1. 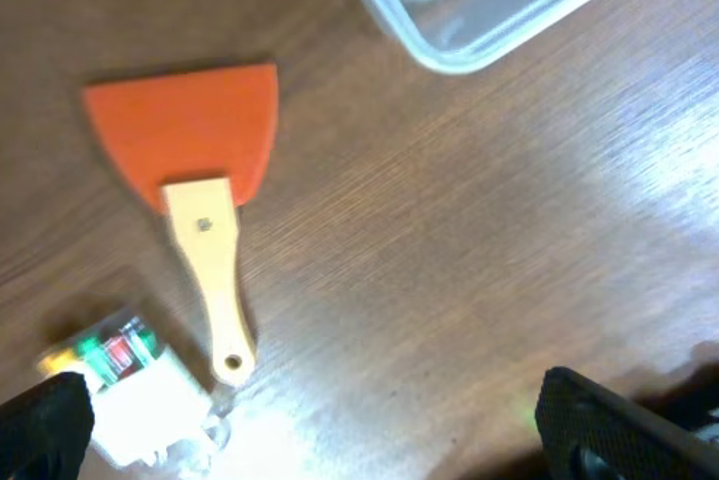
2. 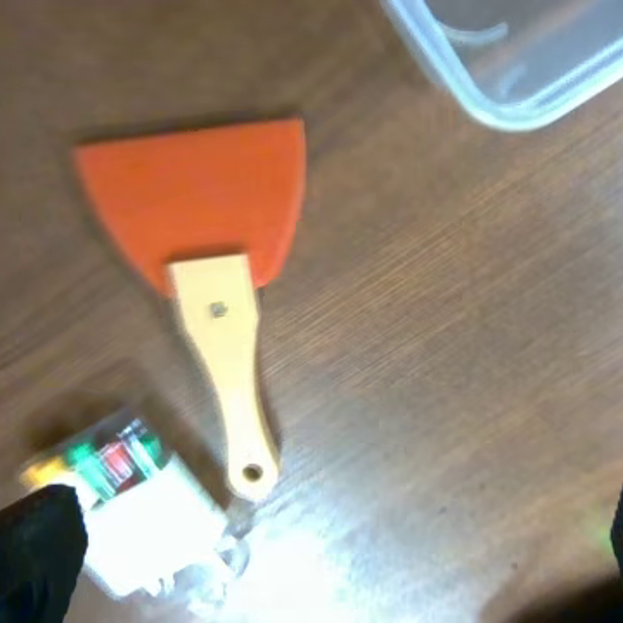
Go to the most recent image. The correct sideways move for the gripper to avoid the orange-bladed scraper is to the right.
